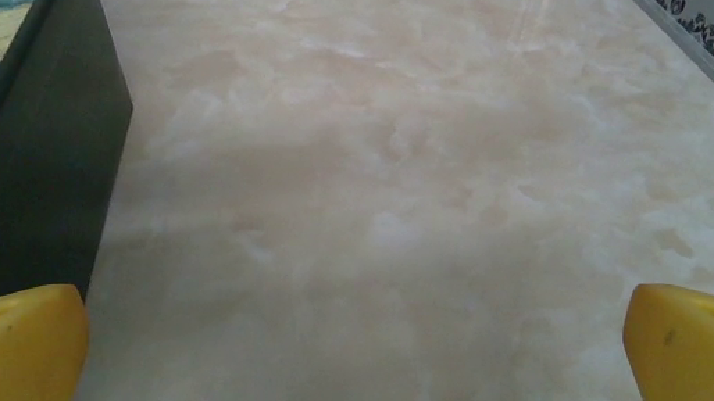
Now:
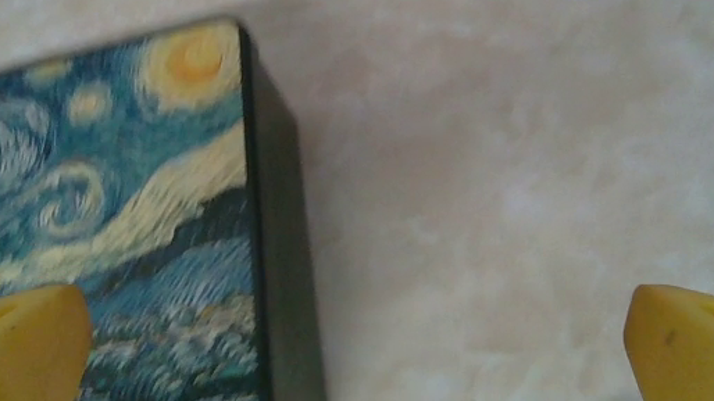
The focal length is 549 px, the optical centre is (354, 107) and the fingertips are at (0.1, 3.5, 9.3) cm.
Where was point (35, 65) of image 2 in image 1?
out of view
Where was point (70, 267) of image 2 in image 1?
out of view
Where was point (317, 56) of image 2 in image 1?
[180, 51]
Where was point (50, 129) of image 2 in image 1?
out of view
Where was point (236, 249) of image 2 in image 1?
out of view
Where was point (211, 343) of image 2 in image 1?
out of view
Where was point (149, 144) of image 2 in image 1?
out of view
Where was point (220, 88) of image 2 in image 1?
out of view
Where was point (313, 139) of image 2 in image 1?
[146, 131]
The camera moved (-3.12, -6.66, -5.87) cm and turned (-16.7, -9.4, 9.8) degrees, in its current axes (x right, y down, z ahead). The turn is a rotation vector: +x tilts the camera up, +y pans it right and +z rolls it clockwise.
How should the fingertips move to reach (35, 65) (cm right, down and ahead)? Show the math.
Match in image 1: out of view, so can't triangulate
Depth ≈ 25.1 cm
Right of the camera ≈ -14.8 cm
Down from the camera ≈ -1.9 cm
From the fingertips = (right, down, depth) - fingertips = (-14.8, -1.9, 25.1) - (0.1, 3.5, 9.3) = (-14.9, -5.4, 15.8) cm
Between the fingers? no
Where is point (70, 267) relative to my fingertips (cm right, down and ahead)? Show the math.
Match in image 1: out of view, so can't triangulate
Depth ≈ 19.8 cm
Right of the camera ≈ -10.4 cm
Down from the camera ≈ 5.8 cm
From the fingertips = (right, down, depth) - fingertips = (-10.4, 5.8, 19.8) - (0.1, 3.5, 9.3) = (-10.5, 2.3, 10.5) cm
Between the fingers? no
